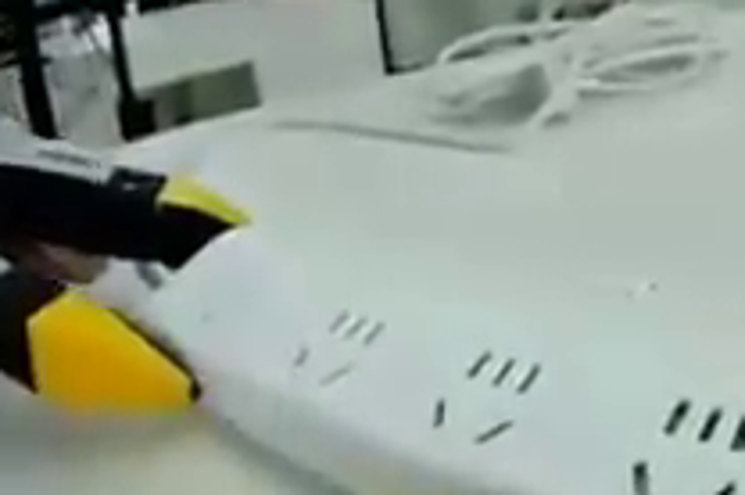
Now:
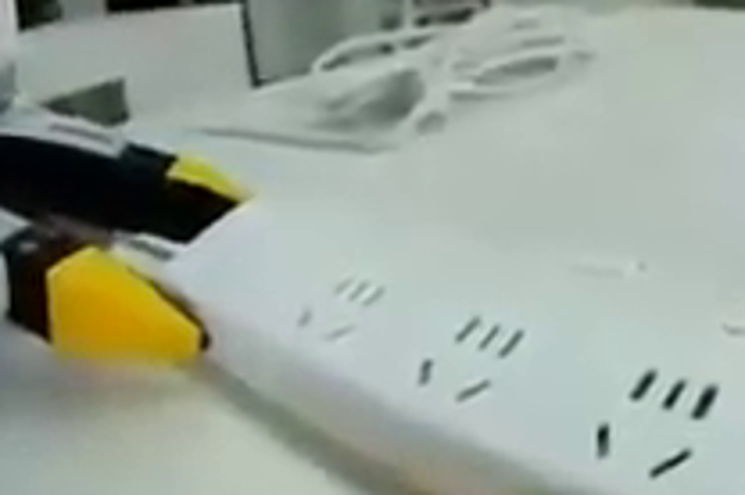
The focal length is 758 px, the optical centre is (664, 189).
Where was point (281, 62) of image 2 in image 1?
[419, 49]
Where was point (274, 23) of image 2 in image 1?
[409, 11]
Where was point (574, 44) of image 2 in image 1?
[709, 43]
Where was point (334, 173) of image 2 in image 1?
[452, 172]
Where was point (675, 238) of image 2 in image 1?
out of view
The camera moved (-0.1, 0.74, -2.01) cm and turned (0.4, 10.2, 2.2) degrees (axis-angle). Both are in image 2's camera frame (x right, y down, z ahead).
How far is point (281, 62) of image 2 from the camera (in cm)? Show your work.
Same point in image 1: (419, 49)
Lens distortion: too large to triangulate
Estimated depth ≈ 396.1 cm
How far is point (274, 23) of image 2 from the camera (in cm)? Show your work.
Same point in image 1: (409, 11)
Lens distortion: too large to triangulate
Estimated depth ≈ 391.7 cm
